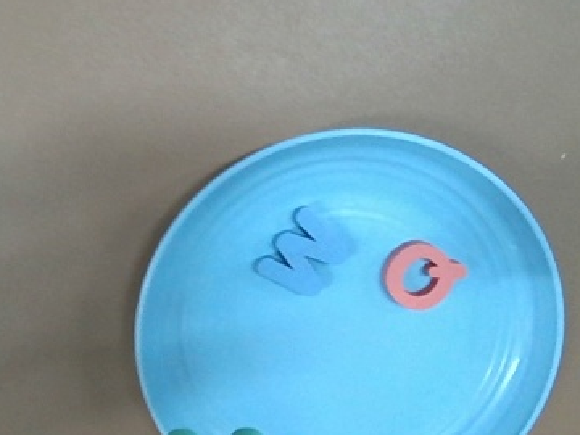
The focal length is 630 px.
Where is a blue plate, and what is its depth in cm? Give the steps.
Location: (398, 389)
Edges: (176, 220), (538, 413)
Size in the image = √((538 − 176)² + (413 − 220)²) = 410 px
True size ≈ 19.4 cm
Depth = focal length × true size ÷ size in the image = 630 × 19.4 ÷ 410 = 29.8 cm
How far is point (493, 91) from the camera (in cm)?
28.4
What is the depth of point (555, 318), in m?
0.284
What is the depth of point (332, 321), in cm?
30.5
